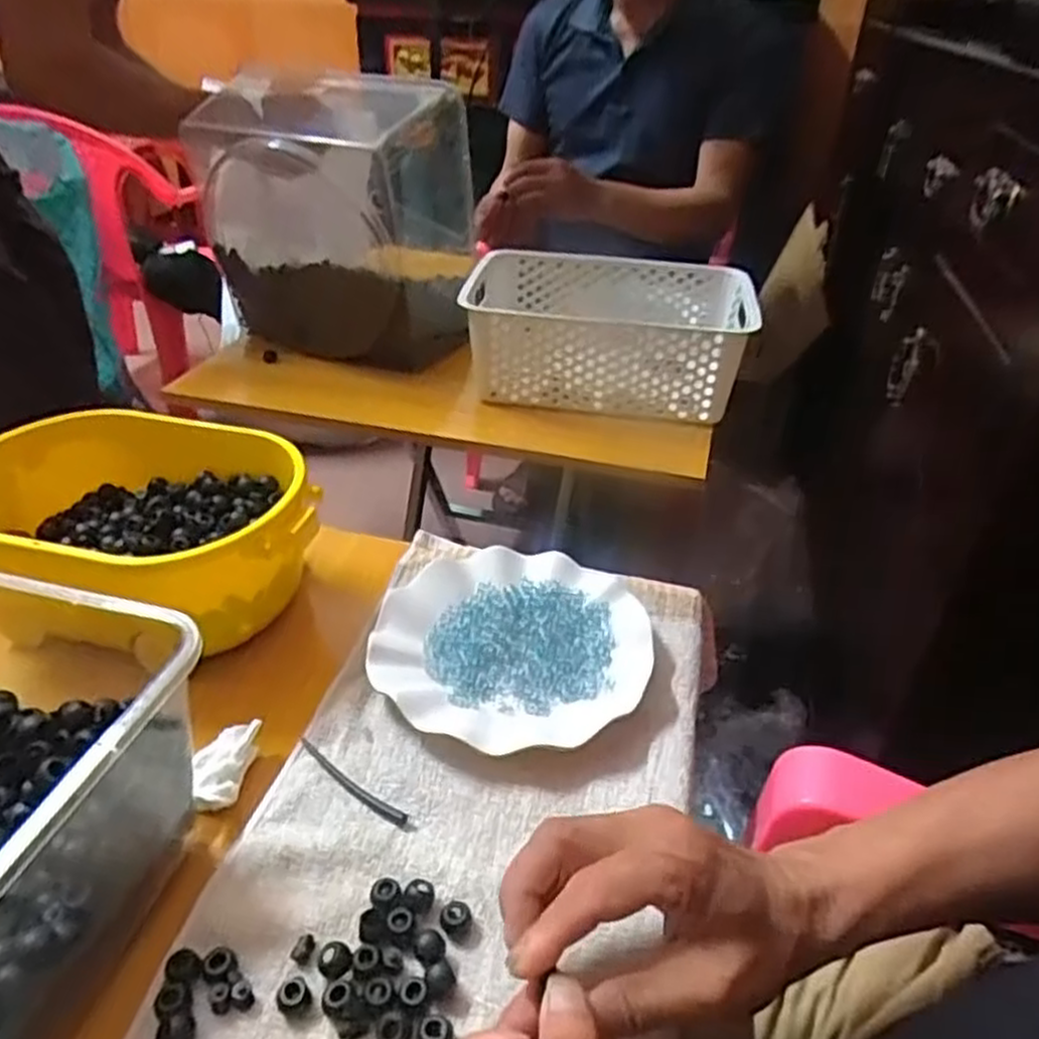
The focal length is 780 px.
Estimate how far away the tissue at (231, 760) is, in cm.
44.3
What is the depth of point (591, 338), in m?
0.83
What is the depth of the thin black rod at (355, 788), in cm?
45.0
